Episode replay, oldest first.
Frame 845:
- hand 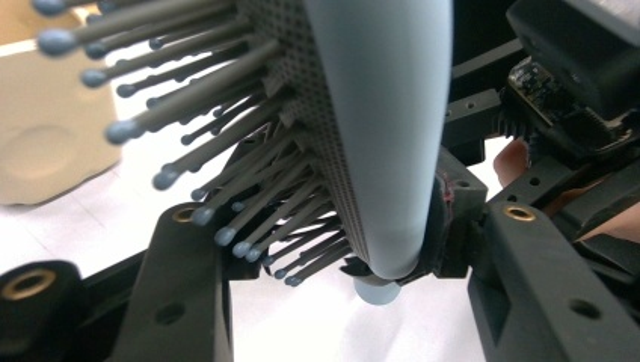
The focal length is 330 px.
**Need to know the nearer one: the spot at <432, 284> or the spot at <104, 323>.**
the spot at <104, 323>

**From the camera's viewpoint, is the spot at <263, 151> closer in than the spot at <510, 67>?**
yes

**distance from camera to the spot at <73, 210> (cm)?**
21.7 centimeters

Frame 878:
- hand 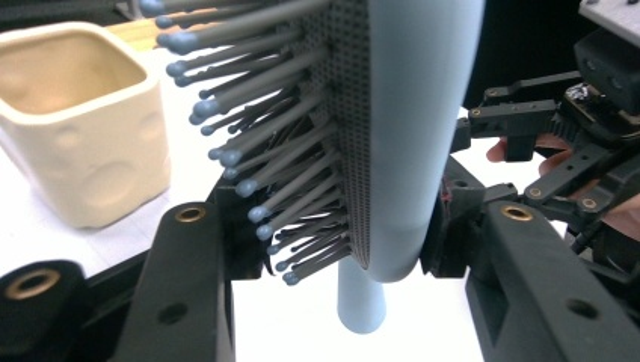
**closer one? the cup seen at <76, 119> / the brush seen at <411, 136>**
the brush

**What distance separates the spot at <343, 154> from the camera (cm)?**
7.6 centimeters

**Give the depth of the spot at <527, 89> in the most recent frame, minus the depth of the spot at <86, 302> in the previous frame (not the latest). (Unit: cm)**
15.1 centimeters

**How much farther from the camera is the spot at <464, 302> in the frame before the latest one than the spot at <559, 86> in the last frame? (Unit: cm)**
6.0 centimeters

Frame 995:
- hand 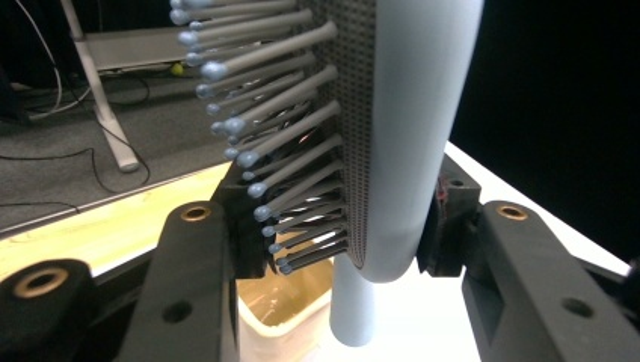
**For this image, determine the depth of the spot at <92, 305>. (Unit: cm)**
6.4 centimeters

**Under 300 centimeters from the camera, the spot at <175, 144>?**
yes

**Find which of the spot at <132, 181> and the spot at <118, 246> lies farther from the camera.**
the spot at <132, 181>

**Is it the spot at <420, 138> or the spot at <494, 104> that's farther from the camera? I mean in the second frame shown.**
the spot at <494, 104>

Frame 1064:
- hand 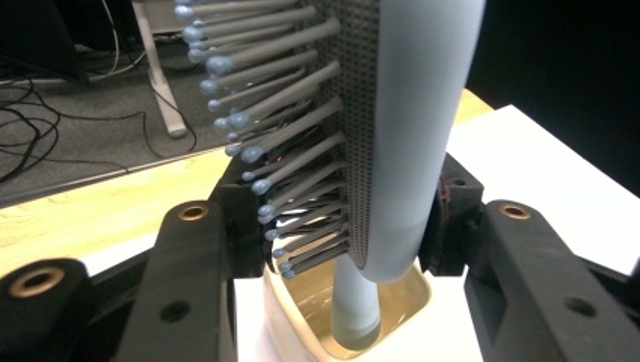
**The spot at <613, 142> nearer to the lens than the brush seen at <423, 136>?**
no

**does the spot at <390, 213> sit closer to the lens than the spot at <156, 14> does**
yes

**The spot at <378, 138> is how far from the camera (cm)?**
6.8 centimeters

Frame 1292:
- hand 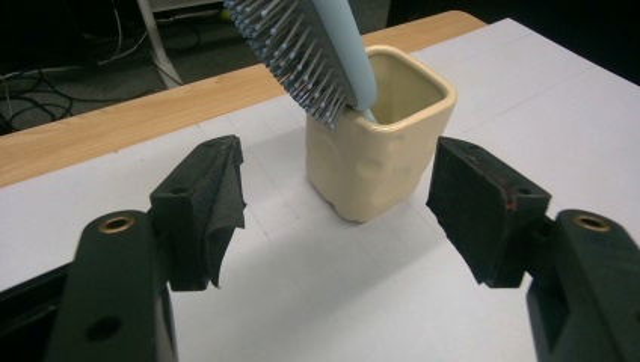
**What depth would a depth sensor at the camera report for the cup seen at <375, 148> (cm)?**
19.8 centimeters

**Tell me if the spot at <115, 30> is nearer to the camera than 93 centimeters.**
no

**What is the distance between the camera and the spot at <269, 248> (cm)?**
25.6 centimeters

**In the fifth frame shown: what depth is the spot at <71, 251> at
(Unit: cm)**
24.4 centimeters

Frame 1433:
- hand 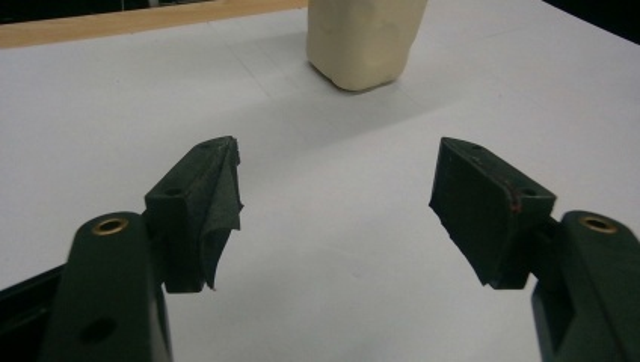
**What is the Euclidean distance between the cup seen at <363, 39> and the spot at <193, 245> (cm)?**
23.3 centimeters

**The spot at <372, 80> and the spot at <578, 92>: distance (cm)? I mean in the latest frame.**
24.8 centimeters

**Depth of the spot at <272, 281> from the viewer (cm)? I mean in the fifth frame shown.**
24.0 centimeters

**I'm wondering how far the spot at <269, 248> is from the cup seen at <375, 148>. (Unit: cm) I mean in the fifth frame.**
11.8 centimeters

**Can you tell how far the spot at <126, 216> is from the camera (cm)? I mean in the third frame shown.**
39.5 centimeters

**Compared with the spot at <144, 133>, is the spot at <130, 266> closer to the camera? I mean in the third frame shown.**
yes

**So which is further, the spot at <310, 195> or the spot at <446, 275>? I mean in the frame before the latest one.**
the spot at <310, 195>

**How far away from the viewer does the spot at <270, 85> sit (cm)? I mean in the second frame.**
6.5 centimeters

